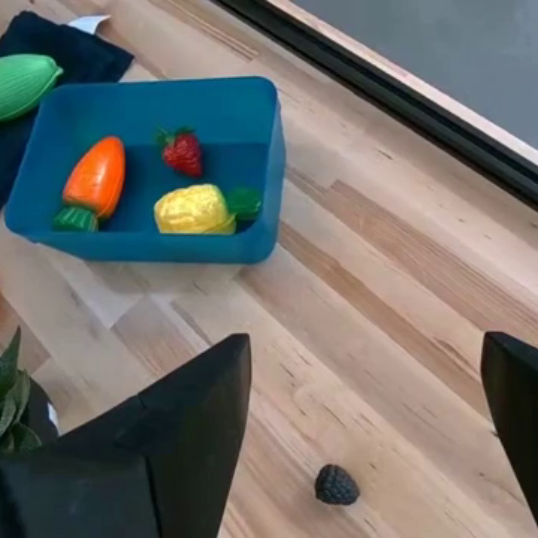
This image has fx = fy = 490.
1. If the photo were rotated 180 degrees, which side of the strawberry at (183,144) would the carrot at (96,181) be on, left or right?
right
2. If the carrot at (96,181) got shoved away from the blue tupperware at (229,106), would it move to the right from the camera's view?
no
3. If the gripper moved sideways into the strawberry at (183,144), which side of the gripper, left or right, would lead into the contact, as the camera sees it?
left
